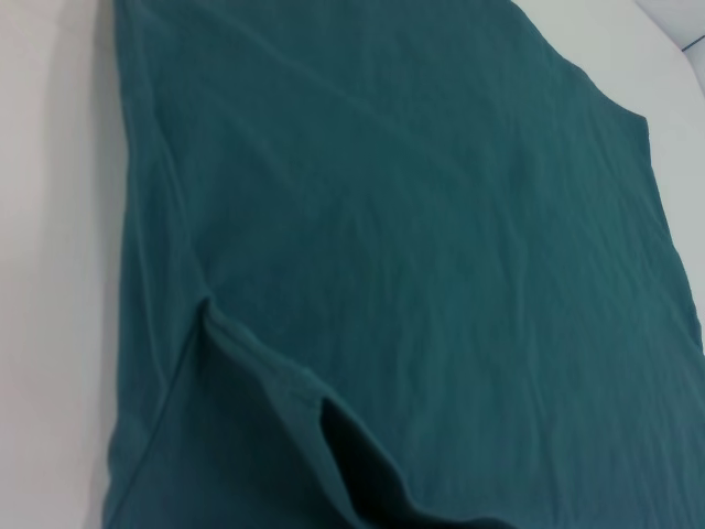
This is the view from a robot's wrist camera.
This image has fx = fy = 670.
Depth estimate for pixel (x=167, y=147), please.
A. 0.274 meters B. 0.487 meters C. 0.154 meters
A. 0.274 meters
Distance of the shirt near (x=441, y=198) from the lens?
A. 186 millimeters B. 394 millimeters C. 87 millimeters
B. 394 millimeters
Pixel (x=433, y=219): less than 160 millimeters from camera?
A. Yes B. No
B. No
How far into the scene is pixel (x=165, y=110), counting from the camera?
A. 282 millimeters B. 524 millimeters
A. 282 millimeters
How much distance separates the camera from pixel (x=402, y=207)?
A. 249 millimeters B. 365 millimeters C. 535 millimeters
B. 365 millimeters
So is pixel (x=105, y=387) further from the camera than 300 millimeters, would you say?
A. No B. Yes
A. No
